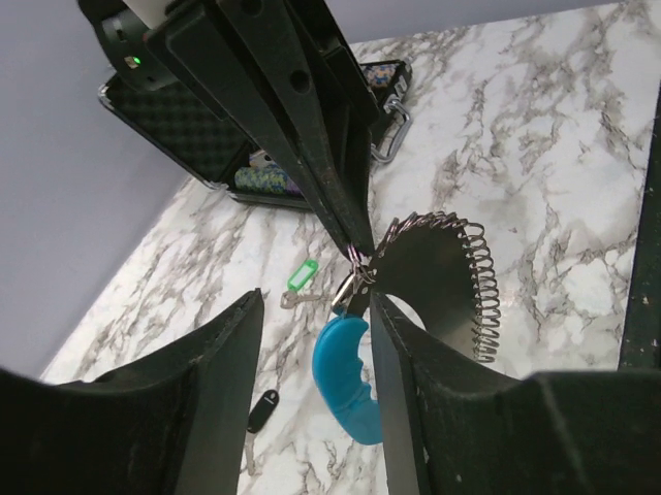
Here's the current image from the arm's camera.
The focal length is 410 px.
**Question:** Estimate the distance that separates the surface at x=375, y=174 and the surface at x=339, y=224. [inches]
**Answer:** 15.8 in

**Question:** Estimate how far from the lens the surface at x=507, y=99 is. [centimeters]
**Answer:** 54.7 cm

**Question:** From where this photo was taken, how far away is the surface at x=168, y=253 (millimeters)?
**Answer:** 663 mm

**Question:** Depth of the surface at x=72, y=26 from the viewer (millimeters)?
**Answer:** 591 mm

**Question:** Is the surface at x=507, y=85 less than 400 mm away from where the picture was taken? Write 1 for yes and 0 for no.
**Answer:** 0

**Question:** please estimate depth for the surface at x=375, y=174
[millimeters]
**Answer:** 569 mm

